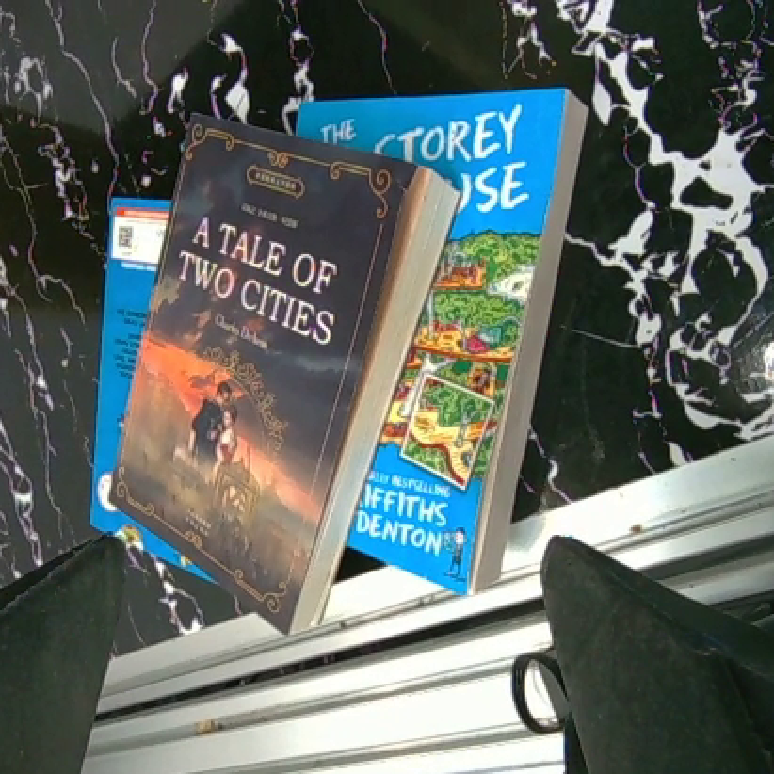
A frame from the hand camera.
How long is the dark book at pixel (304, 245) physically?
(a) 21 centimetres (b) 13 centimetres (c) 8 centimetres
a
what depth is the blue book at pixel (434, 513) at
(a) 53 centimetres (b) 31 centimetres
b
